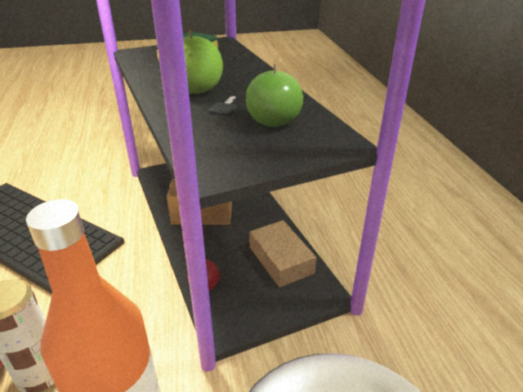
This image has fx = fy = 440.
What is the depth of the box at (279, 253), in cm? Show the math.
Actual span ≈ 6.5 cm
Opposite edges: (263, 266), (299, 239)
Span in the image = √((299 - 263)² + (266 - 239)²) = 45 px
Depth = focal length × actual span / span in the image = 440 × 6.5 / 45 = 63.6 cm
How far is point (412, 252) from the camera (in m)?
0.687
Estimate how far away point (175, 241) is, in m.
0.690
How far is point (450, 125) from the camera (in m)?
0.969
